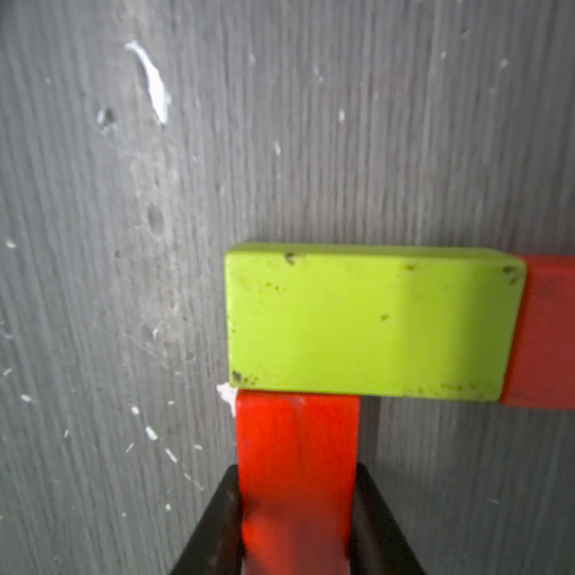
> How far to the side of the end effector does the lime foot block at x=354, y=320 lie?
0.4 inches to the right
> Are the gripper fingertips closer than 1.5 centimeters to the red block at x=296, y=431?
nope
